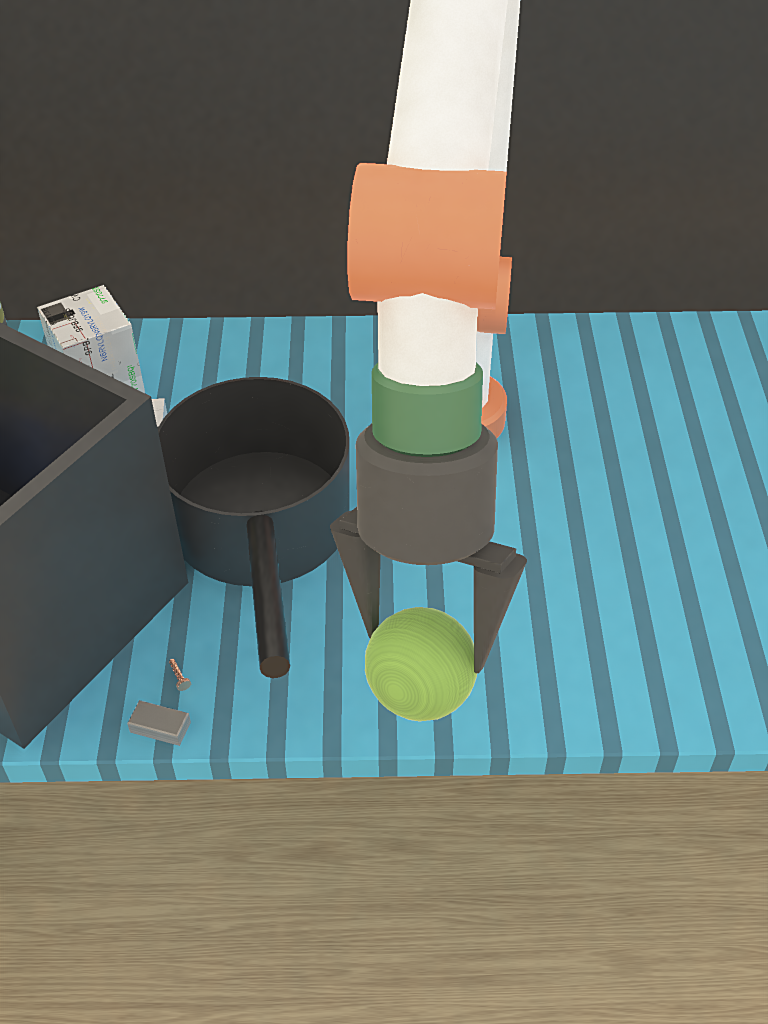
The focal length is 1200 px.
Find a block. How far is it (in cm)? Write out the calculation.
Position in the image: (159, 722)
Endpoints: (131, 715), (186, 730)
Apparent span = √((186 − 131)² + (730 − 715)²) = 57 px
True span ≈ 4.5 cm
Distance = focal length × true span ÷ apparent span = 1200 × 4.5 ÷ 57 = 94.7 cm
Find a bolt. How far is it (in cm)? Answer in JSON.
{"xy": [182, 681], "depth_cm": 96.5}
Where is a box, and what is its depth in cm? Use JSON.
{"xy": [93, 334], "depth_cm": 112.9}
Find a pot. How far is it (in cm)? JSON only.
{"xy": [251, 471], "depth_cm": 113.3}
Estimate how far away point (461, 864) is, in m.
1.693
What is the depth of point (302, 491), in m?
1.115
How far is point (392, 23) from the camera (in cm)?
126.8
